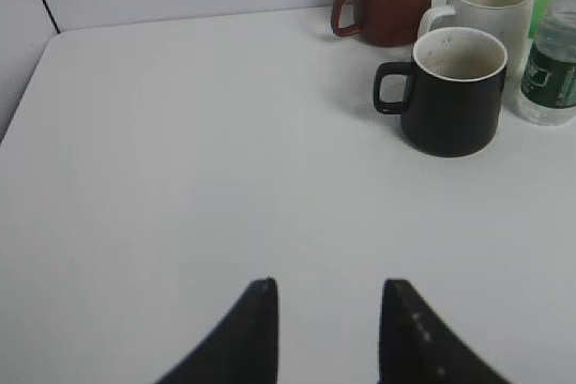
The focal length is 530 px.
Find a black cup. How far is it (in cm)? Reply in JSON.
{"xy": [455, 90], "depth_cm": 43.1}
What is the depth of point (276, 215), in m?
0.448
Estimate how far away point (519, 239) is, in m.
0.420
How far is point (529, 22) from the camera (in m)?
0.530
